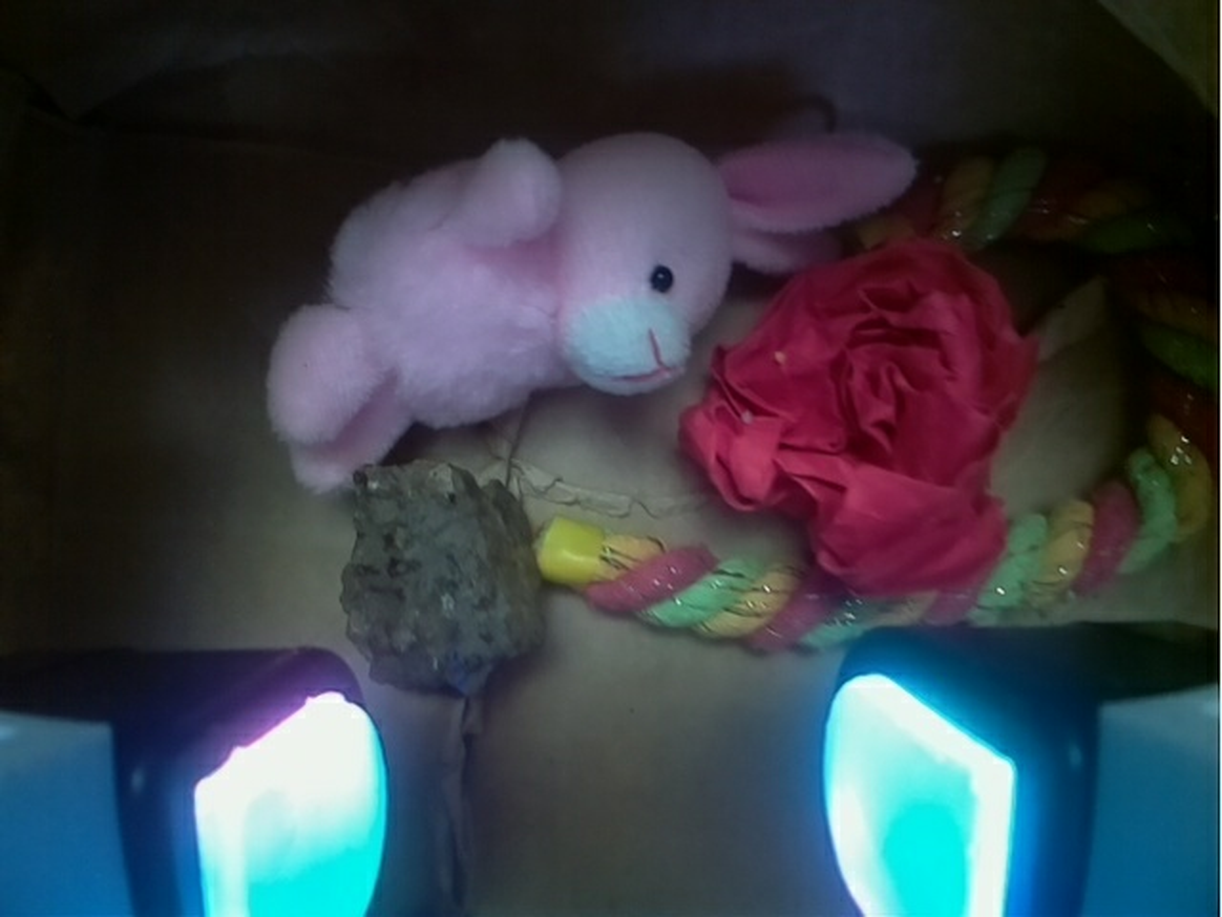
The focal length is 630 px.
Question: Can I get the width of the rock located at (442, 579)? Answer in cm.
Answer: about 3.3 centimetres

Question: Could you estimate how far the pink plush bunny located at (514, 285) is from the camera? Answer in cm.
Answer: about 8.9 centimetres

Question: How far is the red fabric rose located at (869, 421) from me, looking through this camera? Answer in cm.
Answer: about 9.7 centimetres

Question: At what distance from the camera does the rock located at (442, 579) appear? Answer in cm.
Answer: about 9.7 centimetres

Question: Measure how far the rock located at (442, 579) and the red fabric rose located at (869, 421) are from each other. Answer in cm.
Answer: about 7.1 centimetres

